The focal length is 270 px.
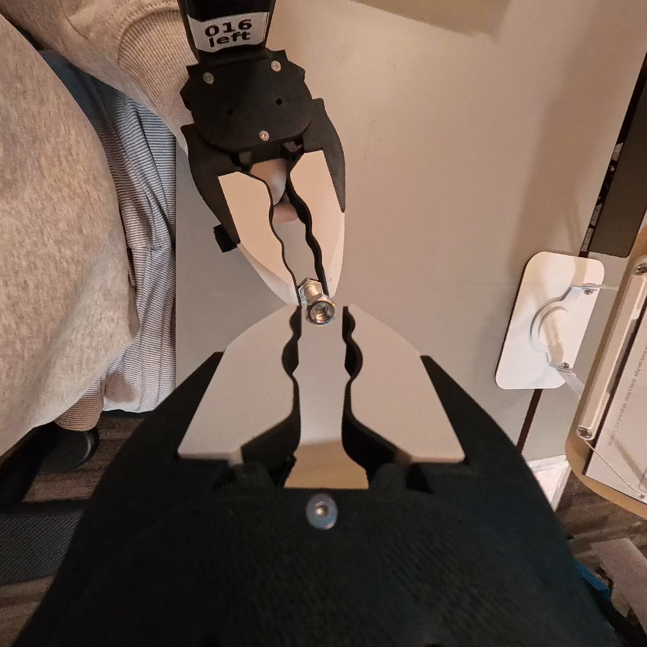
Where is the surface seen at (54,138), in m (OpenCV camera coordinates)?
(-0.208, -0.143, 0.210)

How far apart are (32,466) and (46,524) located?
0.153 m

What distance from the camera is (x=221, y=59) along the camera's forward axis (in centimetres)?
15.7

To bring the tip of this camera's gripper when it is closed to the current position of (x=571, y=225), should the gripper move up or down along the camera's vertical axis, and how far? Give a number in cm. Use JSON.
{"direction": "up", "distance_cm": 14.2}

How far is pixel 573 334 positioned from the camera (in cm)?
46.6

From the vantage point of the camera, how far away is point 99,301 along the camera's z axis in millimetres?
240

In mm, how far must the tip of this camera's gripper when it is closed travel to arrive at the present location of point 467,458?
97

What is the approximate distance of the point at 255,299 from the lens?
32.4cm

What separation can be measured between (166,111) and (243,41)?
92 mm

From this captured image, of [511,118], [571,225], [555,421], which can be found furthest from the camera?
[555,421]

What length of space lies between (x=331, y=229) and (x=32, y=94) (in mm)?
239

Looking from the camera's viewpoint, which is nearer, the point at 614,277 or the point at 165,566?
the point at 165,566

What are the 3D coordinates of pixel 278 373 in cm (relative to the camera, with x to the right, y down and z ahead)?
(-1.4, 1.6, 8.7)

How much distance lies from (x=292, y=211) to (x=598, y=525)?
3.276m

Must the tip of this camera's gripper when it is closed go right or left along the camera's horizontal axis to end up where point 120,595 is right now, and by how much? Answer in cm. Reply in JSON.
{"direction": "left", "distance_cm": 3.0}

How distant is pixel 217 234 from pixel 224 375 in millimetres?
171

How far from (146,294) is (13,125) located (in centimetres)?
20.0

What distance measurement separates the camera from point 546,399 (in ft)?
1.635

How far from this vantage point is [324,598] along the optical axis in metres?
0.041

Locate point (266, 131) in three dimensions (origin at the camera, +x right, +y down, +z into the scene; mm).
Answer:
(-34, -116, 163)

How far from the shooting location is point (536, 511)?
55 millimetres

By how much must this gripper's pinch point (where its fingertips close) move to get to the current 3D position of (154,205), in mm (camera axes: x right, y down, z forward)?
(-210, -140, 193)

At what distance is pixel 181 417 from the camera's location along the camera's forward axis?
0.072m

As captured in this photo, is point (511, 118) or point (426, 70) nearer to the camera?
point (426, 70)

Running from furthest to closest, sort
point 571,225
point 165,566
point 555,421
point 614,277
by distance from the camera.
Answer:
1. point 555,421
2. point 614,277
3. point 571,225
4. point 165,566

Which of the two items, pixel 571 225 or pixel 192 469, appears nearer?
pixel 192 469

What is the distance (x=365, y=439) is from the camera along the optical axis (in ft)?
0.230
